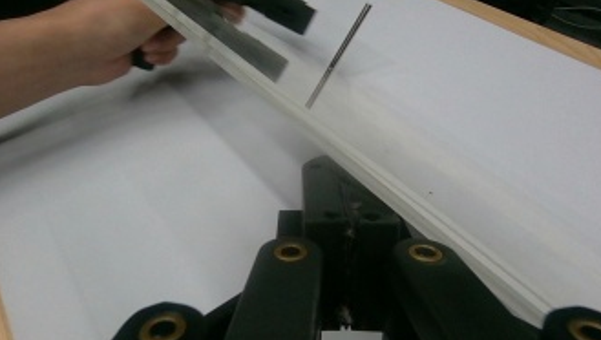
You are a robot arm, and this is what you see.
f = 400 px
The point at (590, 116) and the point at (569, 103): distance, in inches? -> As the crow flies, the point at (590, 116) to the point at (569, 103) is 0.8 inches.
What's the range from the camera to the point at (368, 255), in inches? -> Along the camera's viewing axis, the point at (368, 255) is 3.1 inches out.
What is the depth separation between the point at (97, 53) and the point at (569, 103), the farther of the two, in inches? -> The extra depth of the point at (569, 103) over the point at (97, 53) is 1.9 inches.
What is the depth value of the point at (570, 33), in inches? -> The distance from the camera to the point at (570, 33) comes out to 66.1 inches.
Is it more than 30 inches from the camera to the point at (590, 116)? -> No.
